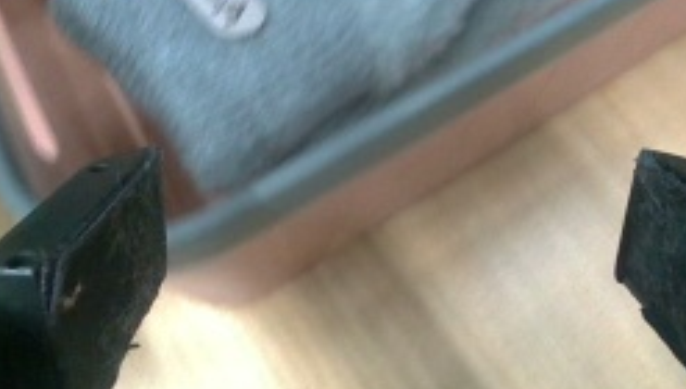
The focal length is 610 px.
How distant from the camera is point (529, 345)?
0.196 m

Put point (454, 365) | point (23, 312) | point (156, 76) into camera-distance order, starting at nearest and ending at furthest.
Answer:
point (23, 312), point (156, 76), point (454, 365)

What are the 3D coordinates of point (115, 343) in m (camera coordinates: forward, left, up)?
(0.078, 0.029, -0.019)

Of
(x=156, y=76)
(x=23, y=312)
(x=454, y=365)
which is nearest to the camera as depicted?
(x=23, y=312)

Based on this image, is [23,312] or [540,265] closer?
[23,312]

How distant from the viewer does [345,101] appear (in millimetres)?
173

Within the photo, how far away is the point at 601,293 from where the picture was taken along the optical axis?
201 millimetres

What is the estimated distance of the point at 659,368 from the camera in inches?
7.55

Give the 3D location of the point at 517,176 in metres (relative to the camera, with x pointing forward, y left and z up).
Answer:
(0.219, -0.063, 0.007)

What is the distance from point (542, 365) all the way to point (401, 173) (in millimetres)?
78

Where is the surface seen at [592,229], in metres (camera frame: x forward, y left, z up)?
(0.210, -0.086, -0.012)

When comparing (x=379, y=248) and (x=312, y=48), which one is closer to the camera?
(x=312, y=48)

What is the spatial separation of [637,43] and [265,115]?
13.1 cm

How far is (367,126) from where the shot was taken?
12.8 cm

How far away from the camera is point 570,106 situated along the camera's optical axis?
8.97 inches

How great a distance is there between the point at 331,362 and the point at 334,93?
87mm

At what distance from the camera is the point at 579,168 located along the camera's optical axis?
219 mm

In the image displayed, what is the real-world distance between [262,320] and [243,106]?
8.0 cm

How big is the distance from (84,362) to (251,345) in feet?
0.441

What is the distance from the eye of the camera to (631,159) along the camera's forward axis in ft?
0.717

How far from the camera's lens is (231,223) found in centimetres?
12.3

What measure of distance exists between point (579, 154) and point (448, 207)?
0.172 ft

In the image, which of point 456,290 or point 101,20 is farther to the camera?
point 456,290
